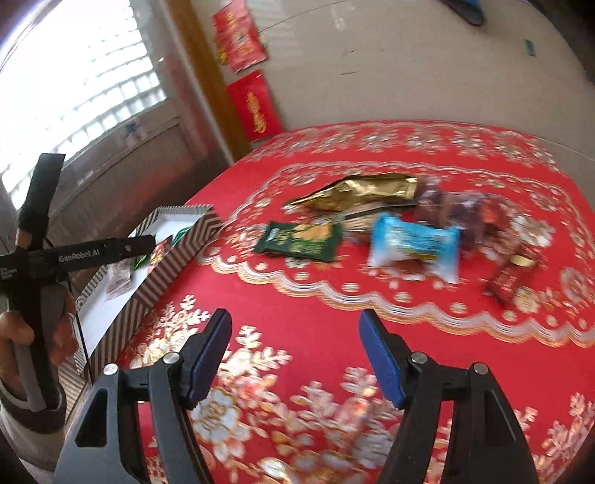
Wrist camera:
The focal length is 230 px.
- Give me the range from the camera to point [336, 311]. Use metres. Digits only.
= 0.186
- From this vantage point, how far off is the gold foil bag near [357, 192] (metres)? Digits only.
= 0.255
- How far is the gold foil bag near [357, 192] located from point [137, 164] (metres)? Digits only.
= 0.660
